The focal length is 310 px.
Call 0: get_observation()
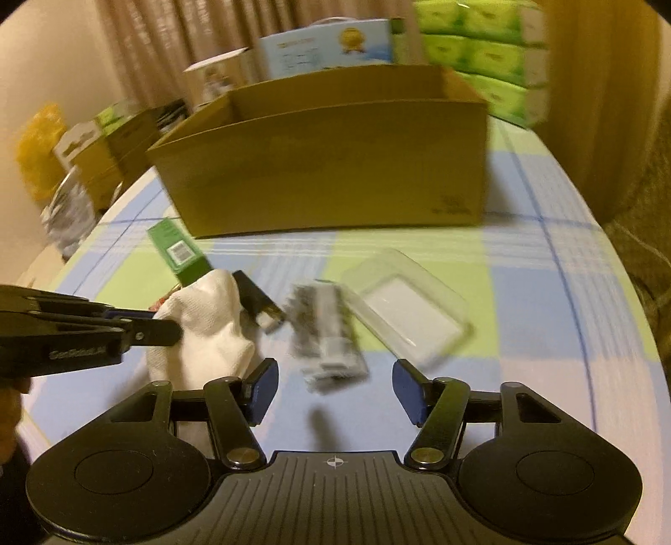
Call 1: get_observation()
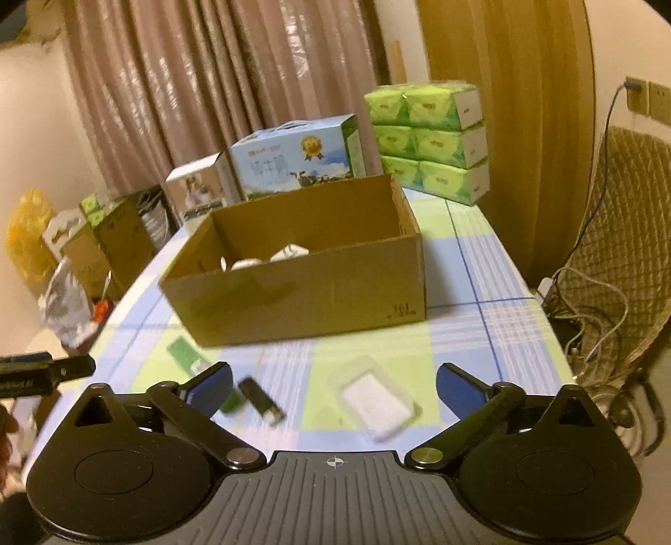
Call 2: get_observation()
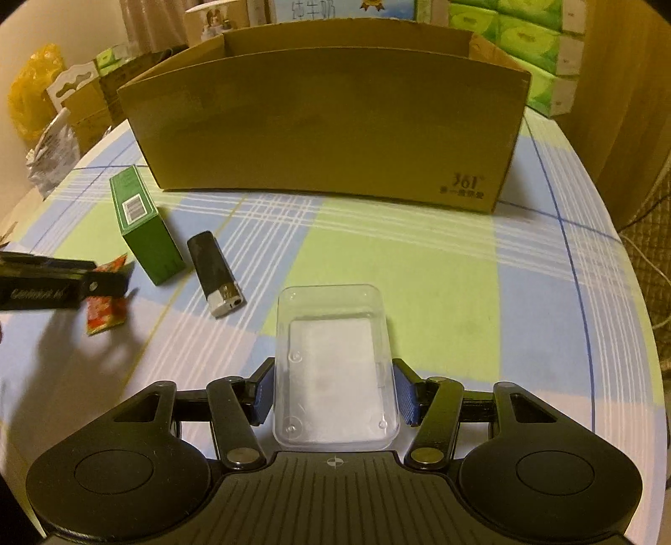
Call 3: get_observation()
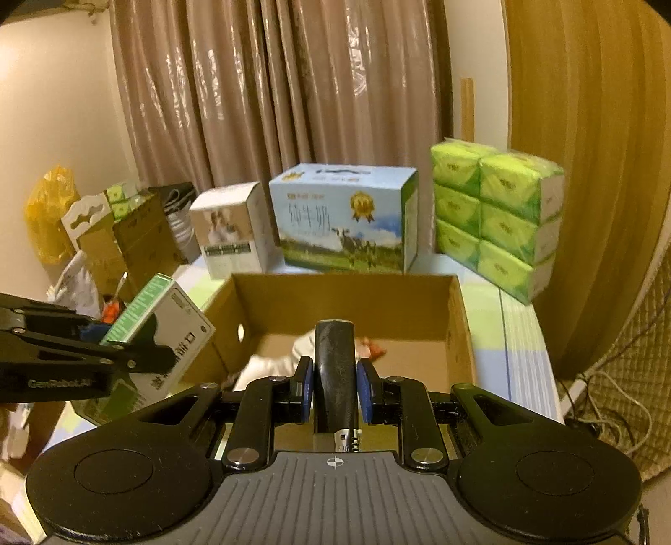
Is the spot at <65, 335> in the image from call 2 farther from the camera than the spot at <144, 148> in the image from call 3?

no

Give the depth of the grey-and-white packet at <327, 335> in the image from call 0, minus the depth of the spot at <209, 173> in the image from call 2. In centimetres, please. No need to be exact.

-6

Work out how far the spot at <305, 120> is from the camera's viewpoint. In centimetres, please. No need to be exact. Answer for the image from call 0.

23

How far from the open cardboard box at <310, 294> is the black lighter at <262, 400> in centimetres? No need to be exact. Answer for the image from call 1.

14

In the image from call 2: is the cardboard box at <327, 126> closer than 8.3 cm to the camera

no

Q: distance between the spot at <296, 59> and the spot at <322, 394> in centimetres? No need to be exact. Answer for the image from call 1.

146

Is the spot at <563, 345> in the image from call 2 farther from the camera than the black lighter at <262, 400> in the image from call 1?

no

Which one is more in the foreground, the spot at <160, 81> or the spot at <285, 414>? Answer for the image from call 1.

spot at <285, 414>

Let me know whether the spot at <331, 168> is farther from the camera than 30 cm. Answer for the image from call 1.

yes

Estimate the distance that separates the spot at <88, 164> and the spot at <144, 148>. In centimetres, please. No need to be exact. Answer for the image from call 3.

39

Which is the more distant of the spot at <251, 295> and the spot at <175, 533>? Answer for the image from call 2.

spot at <251, 295>

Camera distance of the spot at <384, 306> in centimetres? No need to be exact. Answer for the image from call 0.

25

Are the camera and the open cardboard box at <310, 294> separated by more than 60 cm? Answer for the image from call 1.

no

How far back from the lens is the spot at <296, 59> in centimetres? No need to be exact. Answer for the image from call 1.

117

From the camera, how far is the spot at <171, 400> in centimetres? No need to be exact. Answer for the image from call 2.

8

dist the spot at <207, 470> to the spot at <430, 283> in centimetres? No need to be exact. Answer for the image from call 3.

40

